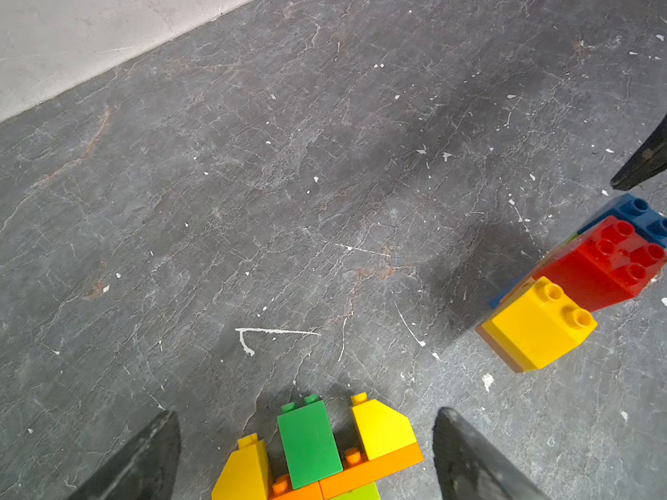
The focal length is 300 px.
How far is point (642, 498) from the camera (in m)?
0.191
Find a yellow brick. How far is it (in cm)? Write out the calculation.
Location: (240, 490)
Endpoints: (218, 480), (269, 471)
Apparent size = sqrt((269 - 218)^2 + (480 - 471)^2) = 52 px
Actual size ≈ 3.1 cm
Depth = focal length * actual size / apparent size = 300 * 3.1 / 52 = 17.9 cm
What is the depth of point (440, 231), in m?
0.270
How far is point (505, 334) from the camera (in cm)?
16.5
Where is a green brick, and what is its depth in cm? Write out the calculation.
Location: (303, 424)
Endpoints: (283, 448), (332, 433)
Apparent size = sqrt((332 - 283)^2 + (448 - 433)^2) = 51 px
Actual size ≈ 3.1 cm
Depth = focal length * actual size / apparent size = 300 * 3.1 / 51 = 18.2 cm
